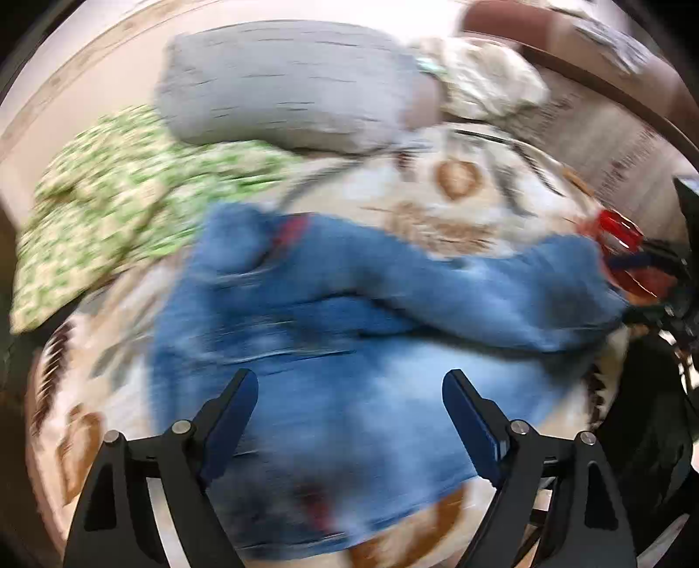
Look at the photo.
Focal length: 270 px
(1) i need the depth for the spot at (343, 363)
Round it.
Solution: 21 centimeters
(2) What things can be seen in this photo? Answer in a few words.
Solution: Bed, pillow, clothing, patterned cloth, gripper fingers
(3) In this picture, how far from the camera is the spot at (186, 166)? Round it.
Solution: 38 centimeters
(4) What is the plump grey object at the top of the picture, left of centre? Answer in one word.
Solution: Pillow
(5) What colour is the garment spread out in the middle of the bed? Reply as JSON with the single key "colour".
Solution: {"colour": "blue"}
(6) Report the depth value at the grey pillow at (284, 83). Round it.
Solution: 37 centimeters
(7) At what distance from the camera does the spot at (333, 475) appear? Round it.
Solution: 15 centimeters
